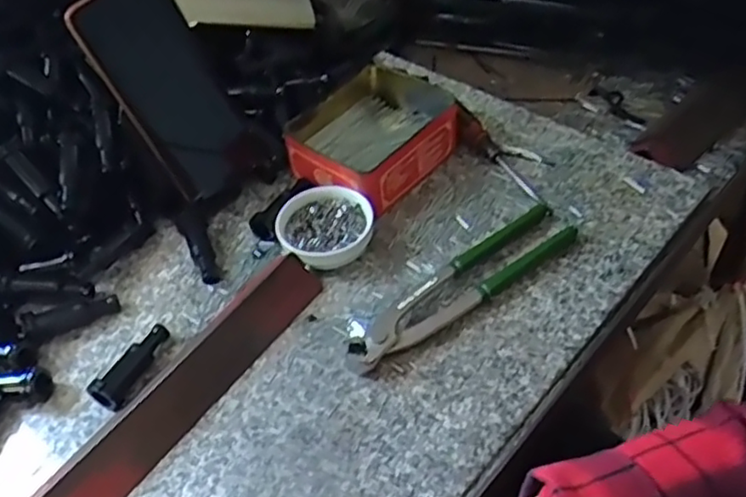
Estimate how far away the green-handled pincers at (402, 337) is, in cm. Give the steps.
Opposite edges: (350, 370), (573, 225)
True span ~ 18.9 cm
Span in the image = sqrt((573 - 350)**2 + (370 - 225)**2) = 266 px
Focal length ~ 660 px
Distance = focal length * true span / span in the image = 660 * 18.9 / 266 = 46.9 cm
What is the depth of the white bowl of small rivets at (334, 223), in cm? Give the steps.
Opposite edges: (275, 228), (373, 228)
True span ~ 7.5 cm
Span in the image = 373 - 275 = 98 px
Distance = focal length * true span / span in the image = 660 * 7.5 / 98 = 50.5 cm
